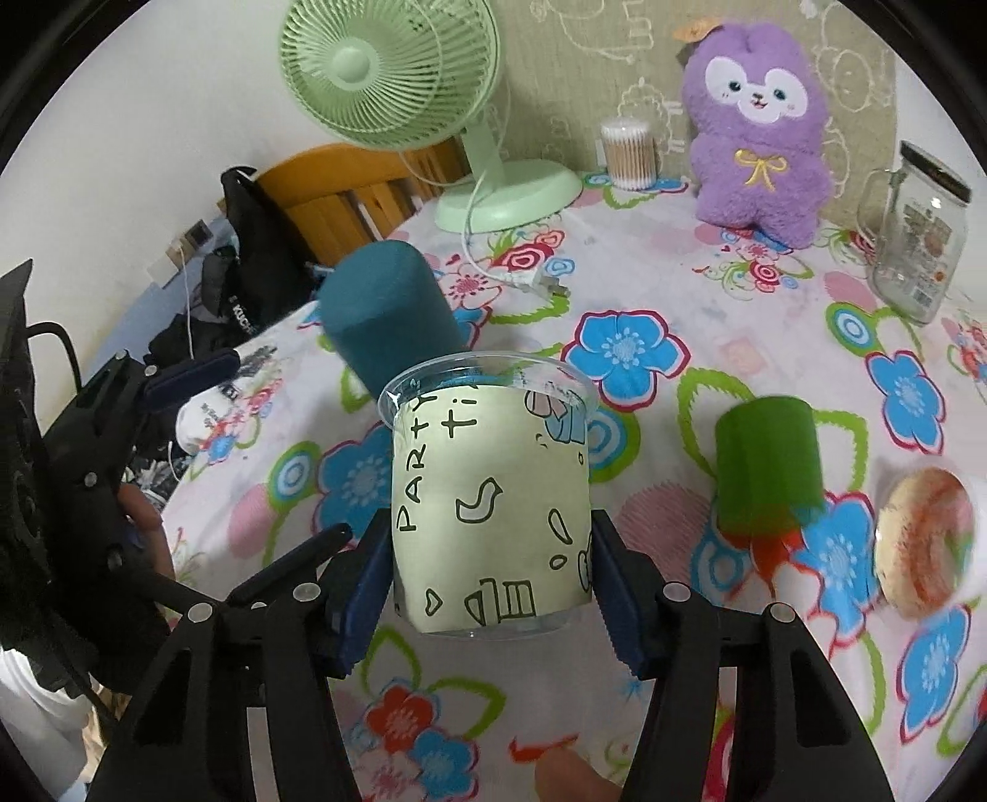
From the image, the width of the cup at <491, 463> is estimated at 5.4cm.
The cup at <491, 463> sits 9.2cm from the camera.
